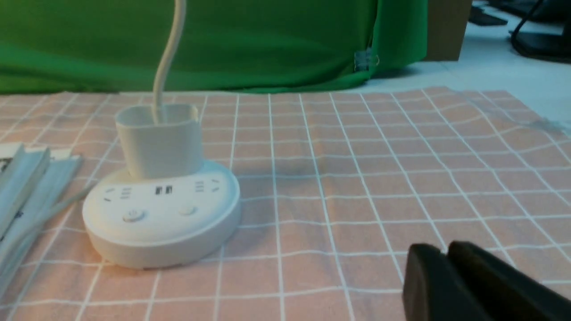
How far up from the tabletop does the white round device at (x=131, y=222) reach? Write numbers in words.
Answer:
thirty-one millimetres
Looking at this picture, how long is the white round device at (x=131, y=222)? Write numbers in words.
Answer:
one hundred twenty-three millimetres
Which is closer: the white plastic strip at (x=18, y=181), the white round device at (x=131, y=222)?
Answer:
the white round device
